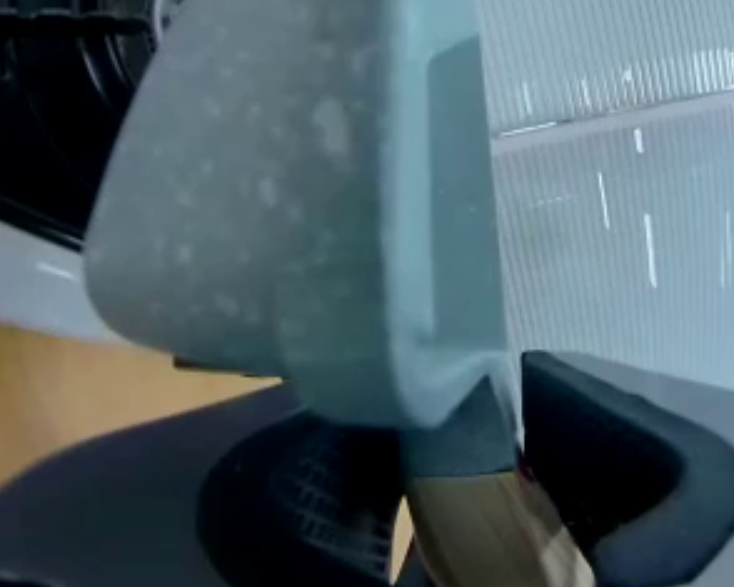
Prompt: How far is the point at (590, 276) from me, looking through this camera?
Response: 81 cm

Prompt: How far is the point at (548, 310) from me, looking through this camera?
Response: 89 cm

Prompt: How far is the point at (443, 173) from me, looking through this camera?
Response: 15 cm

